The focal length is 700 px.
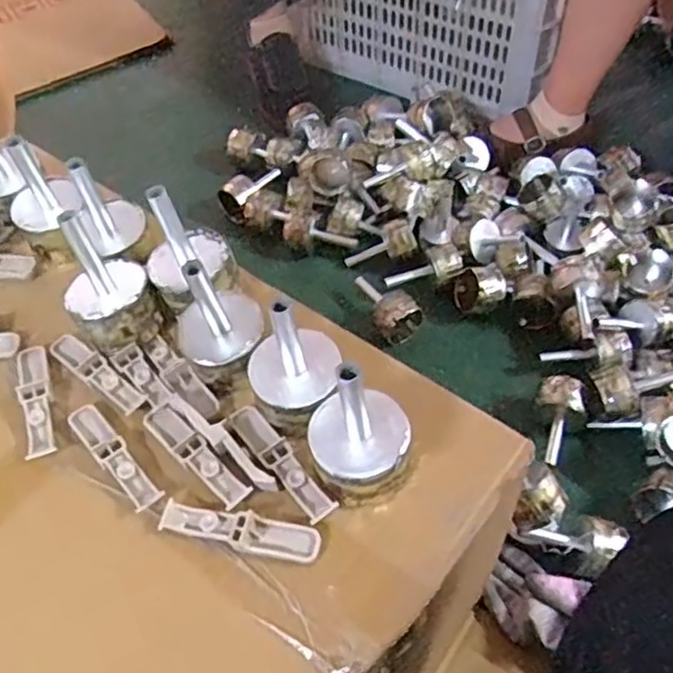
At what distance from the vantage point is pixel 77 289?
0.516 meters

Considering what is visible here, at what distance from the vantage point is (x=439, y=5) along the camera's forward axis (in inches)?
47.47

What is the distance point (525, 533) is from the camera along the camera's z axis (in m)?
0.740

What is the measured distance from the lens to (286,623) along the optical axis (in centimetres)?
40.5

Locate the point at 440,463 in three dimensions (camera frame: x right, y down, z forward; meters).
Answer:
(0.067, 0.082, 0.457)

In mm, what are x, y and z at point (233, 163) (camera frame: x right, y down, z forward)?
(-175, -294, 1199)

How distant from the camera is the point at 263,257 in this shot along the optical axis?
109.2 centimetres

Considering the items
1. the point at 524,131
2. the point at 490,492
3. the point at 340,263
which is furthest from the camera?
the point at 524,131

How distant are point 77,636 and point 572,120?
3.422ft

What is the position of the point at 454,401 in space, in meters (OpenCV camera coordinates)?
(0.082, 0.045, 0.486)

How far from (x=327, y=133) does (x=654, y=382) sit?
666 mm

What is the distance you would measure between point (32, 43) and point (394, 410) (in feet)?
4.789

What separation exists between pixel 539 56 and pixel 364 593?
101.3 cm

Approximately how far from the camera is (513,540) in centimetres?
75.7

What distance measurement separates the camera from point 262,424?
0.481 m

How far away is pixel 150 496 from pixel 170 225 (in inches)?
7.28

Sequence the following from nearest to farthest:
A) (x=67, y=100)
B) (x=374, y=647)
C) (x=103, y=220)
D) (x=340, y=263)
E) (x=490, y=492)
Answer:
(x=374, y=647), (x=490, y=492), (x=103, y=220), (x=340, y=263), (x=67, y=100)

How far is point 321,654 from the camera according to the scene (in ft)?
1.290

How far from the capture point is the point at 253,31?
1.320 metres

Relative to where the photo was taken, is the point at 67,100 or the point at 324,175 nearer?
the point at 324,175

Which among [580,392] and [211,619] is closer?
[211,619]

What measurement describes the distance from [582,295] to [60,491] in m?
0.686

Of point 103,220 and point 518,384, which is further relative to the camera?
point 518,384
